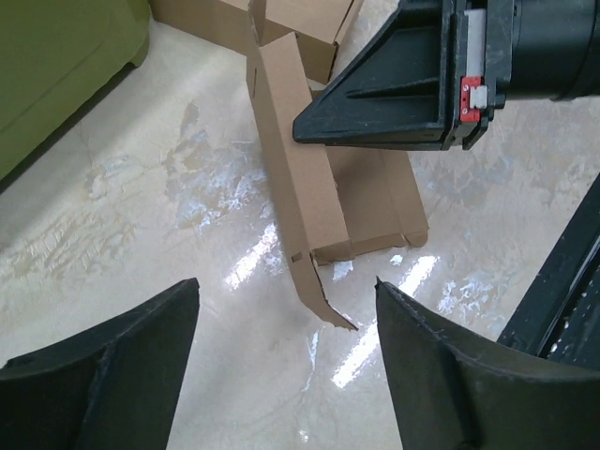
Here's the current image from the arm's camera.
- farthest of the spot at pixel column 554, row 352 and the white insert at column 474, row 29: The spot at pixel column 554, row 352.
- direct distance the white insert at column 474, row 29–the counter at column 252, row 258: 21.8cm.
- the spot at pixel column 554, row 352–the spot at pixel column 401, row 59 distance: 27.9cm.
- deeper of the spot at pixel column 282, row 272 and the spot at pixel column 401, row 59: The spot at pixel column 282, row 272.
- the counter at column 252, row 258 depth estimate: 30.2cm.
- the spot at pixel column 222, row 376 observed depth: 27.9cm.
